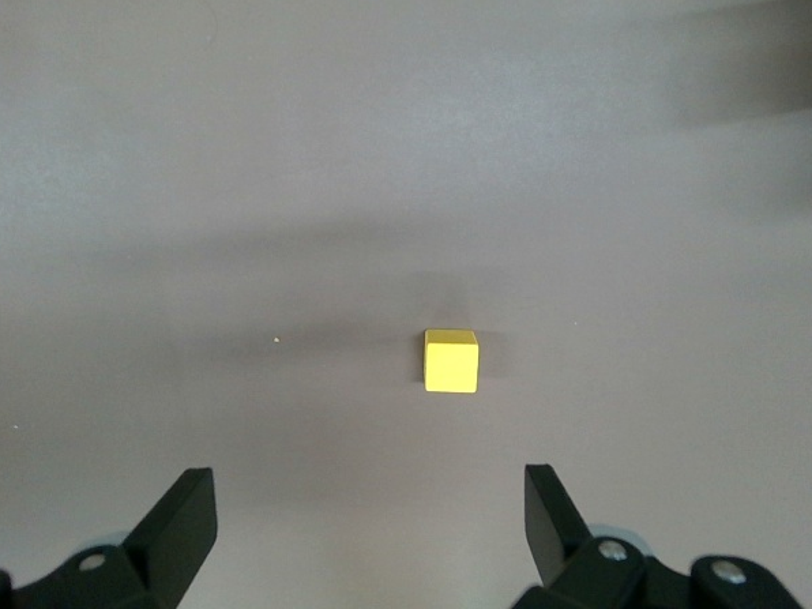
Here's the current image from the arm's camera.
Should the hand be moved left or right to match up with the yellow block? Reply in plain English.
Easy: right.

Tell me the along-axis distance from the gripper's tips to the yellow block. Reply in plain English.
Around 34.2 cm forward.

